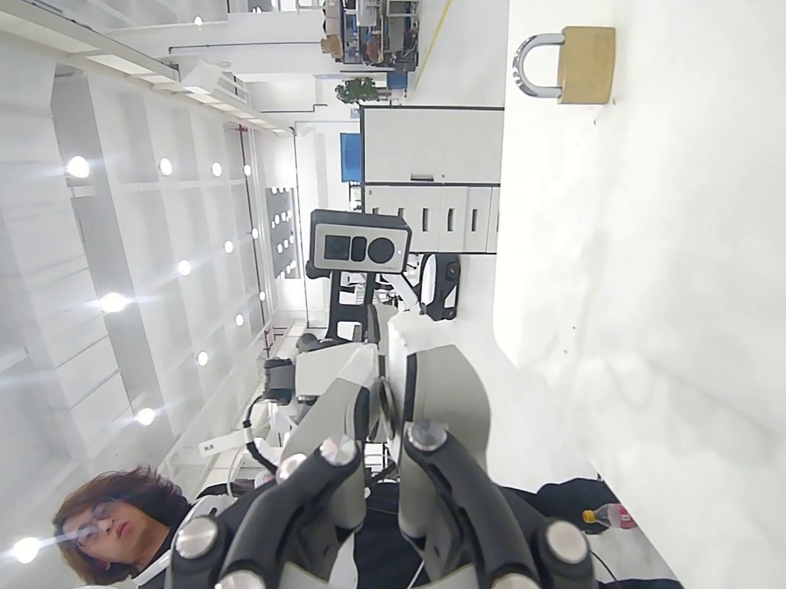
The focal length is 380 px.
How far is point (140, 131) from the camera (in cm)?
398.1
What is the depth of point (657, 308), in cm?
20.4
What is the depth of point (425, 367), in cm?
9.8
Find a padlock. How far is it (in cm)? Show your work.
Pixel: (587, 48)
Opposite edges: (512, 65), (614, 65)
Size in the image = 614 − 512 = 102 px
Physical size ≈ 6.2 cm
Distance = focal length × physical size ÷ size in the image = 380 × 6.2 ÷ 102 = 23.1 cm
